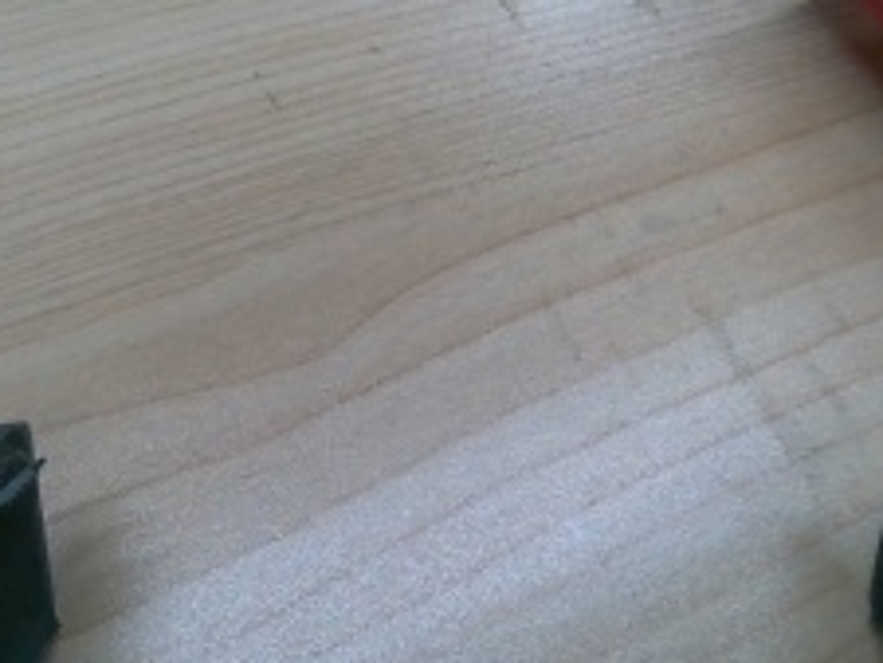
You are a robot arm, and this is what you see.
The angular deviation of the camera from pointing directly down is 31 deg.
